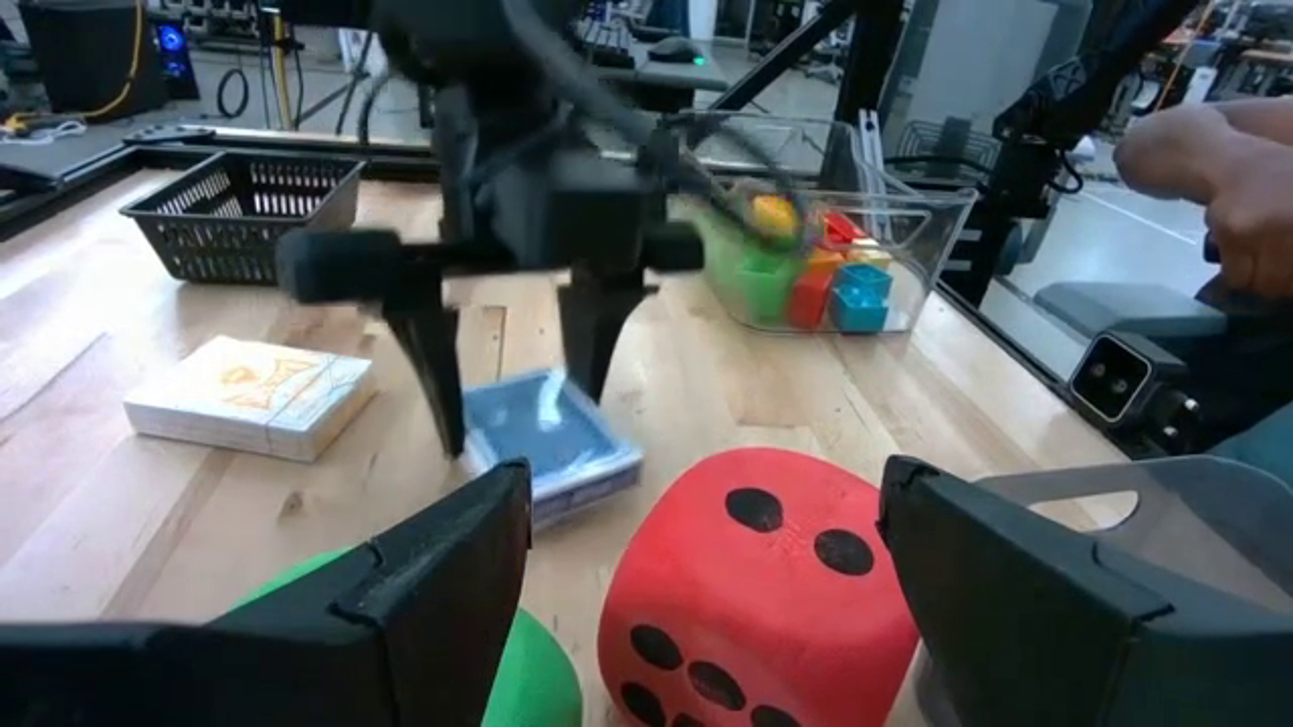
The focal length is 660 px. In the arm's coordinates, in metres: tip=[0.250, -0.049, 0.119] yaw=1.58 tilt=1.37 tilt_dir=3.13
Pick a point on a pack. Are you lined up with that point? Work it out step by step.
Pack: at (550, 455)
Spot straight below the gripper: below the image
Error right in the image: about -0.043 m
Error up in the image: about 0.139 m
Image right, in the arm's axes = (cos(yaw), sin(yaw)) = (cos(1.58), sin(1.58)) = (-0.009, 1.000)
Image up, in the arm's axes = (-sin(yaw), cos(yaw)) = (-1.000, -0.009)
Move = error right * image right + error up * image up = -0.043 * (-0.009, 1.000) + 0.139 * (-1.000, -0.009) = (-0.139, -0.044) m
New position = tip + move = (0.250, -0.049) + (-0.139, -0.044) = (0.111, -0.093) m
Distance to move = sqrt((-0.139)^2 + (-0.044)^2) = 0.146 m
Lined up (within 0.02 m)? 0.146 >= 0.02, so no
